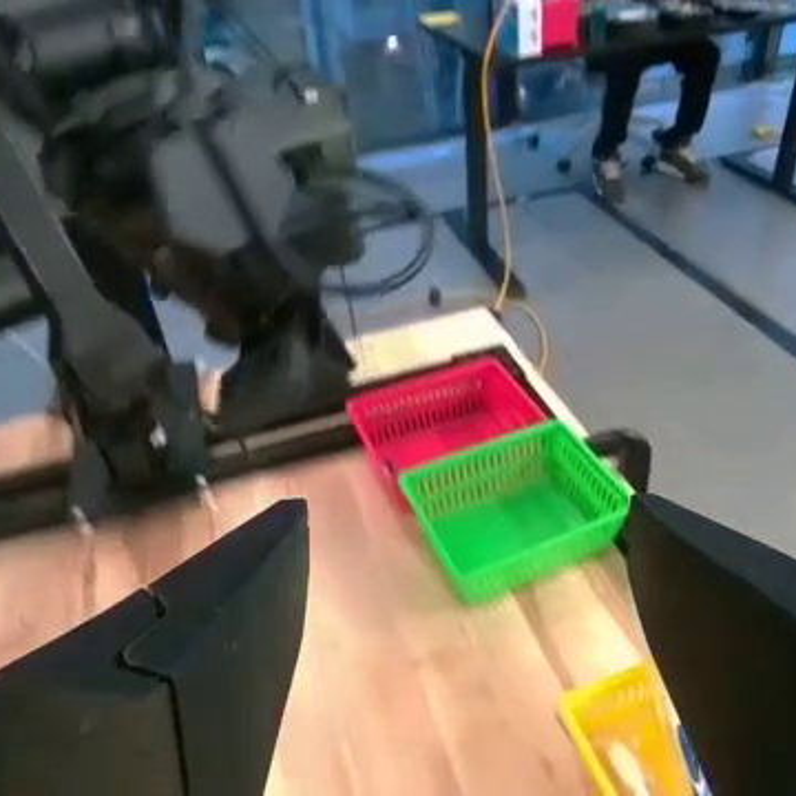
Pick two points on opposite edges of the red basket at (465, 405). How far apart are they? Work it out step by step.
Physical size ≈ 15.2 cm
Edge pixels: (370, 456), (509, 373)
Size in the image = √((509 - 370)² + (456 - 373)²) = 162 px
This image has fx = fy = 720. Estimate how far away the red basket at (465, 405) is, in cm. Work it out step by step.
Depth = focal length × physical size / size in the image = 720 × 15.2 / 162 = 67.6 cm
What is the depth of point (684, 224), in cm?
287.4
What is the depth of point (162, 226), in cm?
31.5
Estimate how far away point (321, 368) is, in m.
0.39
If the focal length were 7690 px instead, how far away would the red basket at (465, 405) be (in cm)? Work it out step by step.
Depth = focal length × physical size / size in the image = 7690 × 15.2 / 162 = 721.5 cm
